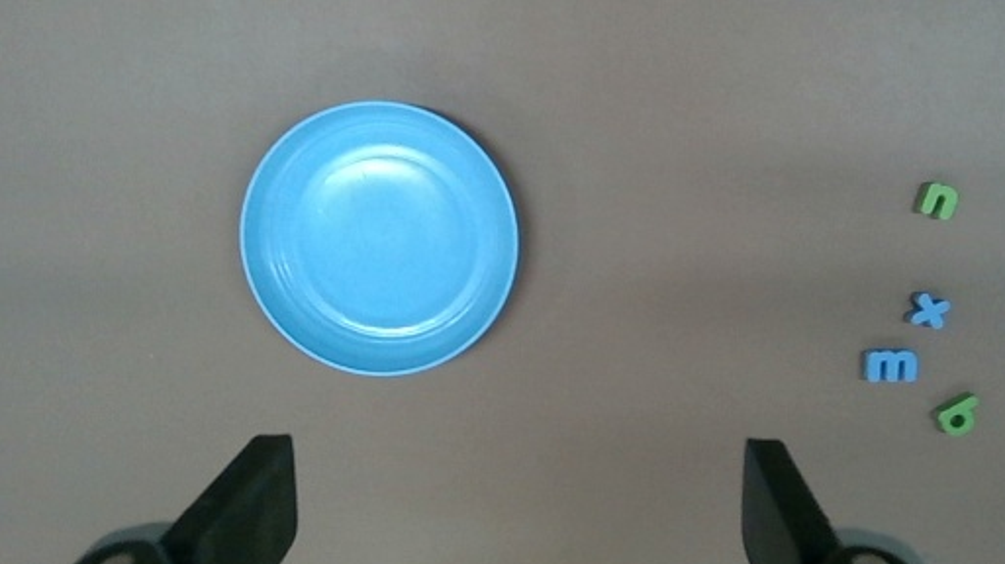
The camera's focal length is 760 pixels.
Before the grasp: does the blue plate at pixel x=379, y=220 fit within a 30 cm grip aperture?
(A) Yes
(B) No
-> A
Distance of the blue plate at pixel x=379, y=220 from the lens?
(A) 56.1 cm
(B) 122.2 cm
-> A
